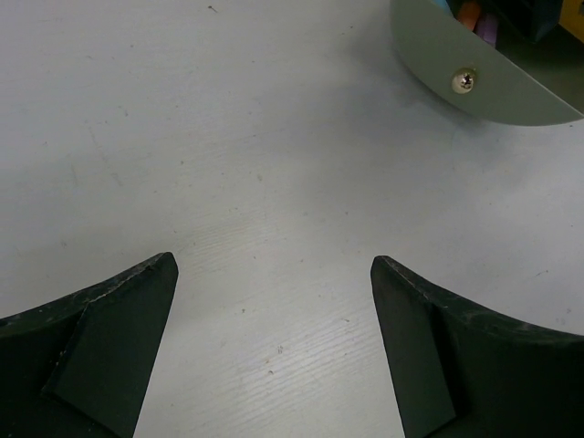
How far back from the lens is the spot at pixel column 298, row 403? about 29.6 cm
The spot at pixel column 546, row 408 from the spot at pixel column 162, row 398, distance? about 27.4 cm
How far is the spot at pixel column 162, row 398 from where the picture was taken? about 27.0 cm
What's the camera depth reading for the spot at pixel column 82, row 301? about 9.2 cm
